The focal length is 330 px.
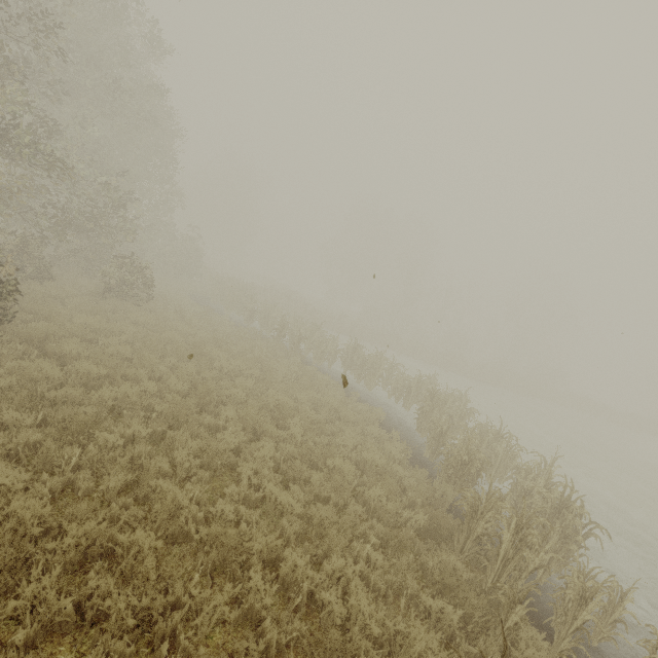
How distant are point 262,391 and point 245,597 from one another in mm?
6859

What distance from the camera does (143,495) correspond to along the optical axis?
208 inches

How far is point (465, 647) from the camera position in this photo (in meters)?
4.59

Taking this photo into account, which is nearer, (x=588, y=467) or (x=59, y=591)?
(x=59, y=591)

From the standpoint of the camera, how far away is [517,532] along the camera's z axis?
559cm

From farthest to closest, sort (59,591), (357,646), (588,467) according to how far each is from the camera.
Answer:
(588,467)
(357,646)
(59,591)

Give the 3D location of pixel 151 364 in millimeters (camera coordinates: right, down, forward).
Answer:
(-5323, 1065, 9875)

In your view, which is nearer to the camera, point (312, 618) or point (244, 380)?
point (312, 618)

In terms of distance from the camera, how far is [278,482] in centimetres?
668

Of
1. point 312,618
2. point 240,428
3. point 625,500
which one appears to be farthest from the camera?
point 625,500

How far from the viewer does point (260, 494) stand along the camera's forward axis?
19.6 feet

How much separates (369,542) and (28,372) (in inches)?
297

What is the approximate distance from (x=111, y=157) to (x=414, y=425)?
21.5 m

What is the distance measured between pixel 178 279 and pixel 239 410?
2166cm

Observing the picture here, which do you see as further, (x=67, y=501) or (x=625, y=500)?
(x=625, y=500)

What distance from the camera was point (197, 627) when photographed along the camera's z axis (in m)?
3.85

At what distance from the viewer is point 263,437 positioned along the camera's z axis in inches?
315

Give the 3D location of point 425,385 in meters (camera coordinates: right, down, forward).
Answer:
(4.40, 2.56, 15.05)

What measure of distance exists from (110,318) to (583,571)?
14.9 m

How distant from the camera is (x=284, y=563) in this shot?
4785mm

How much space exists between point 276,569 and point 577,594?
4748 millimetres
